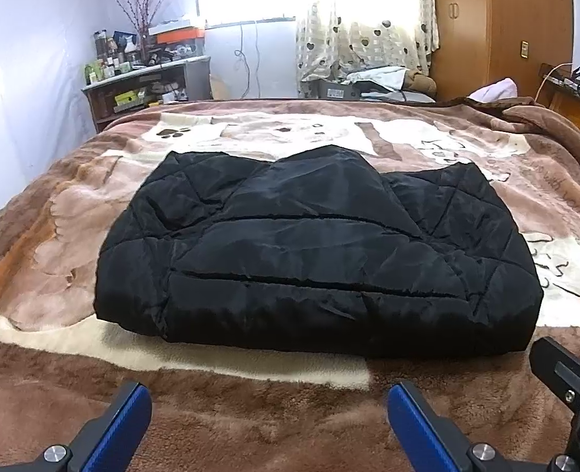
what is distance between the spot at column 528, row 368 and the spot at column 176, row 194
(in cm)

I get 48.1 cm.

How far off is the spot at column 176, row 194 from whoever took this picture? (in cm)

Looks like 39.1 cm.

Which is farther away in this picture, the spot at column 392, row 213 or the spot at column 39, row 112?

The farther one is the spot at column 39, row 112.

